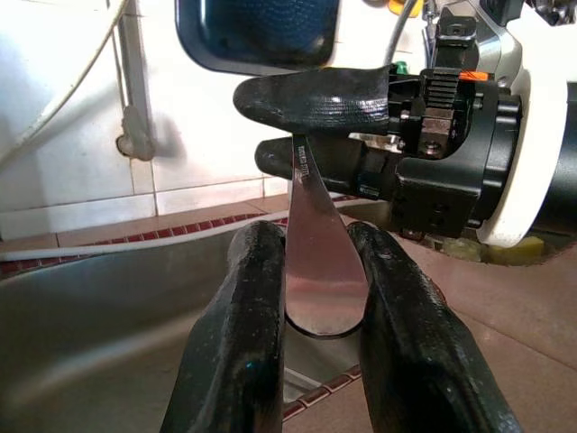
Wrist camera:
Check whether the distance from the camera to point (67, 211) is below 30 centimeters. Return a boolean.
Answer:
False
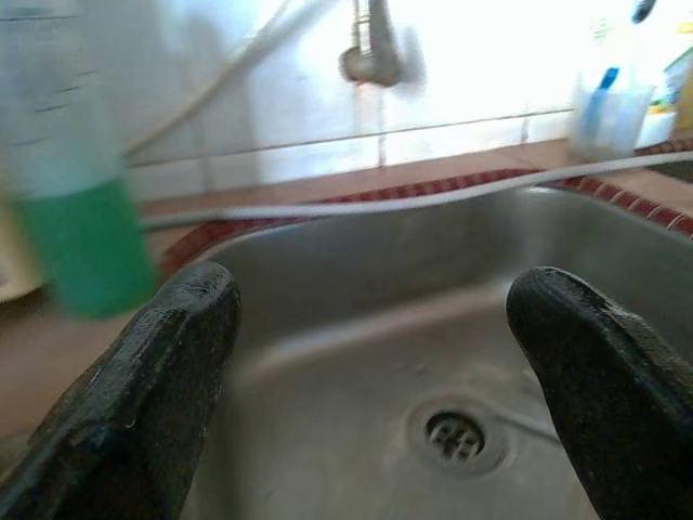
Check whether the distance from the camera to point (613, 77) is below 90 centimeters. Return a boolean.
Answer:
True
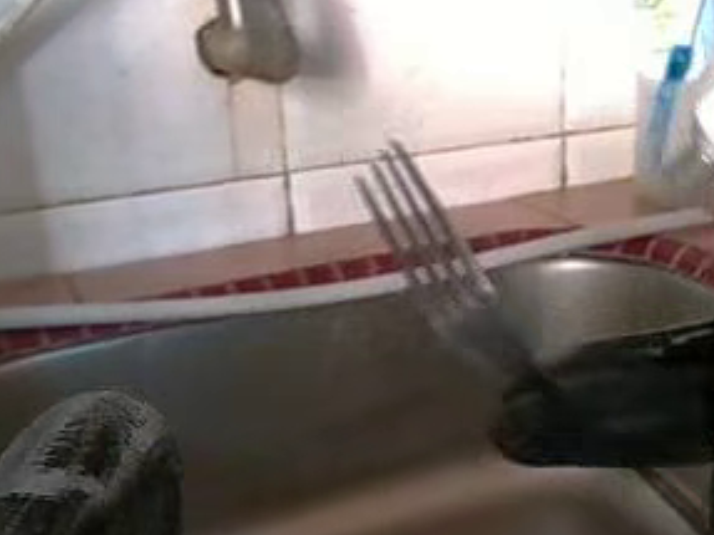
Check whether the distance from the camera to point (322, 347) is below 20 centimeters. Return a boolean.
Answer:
False
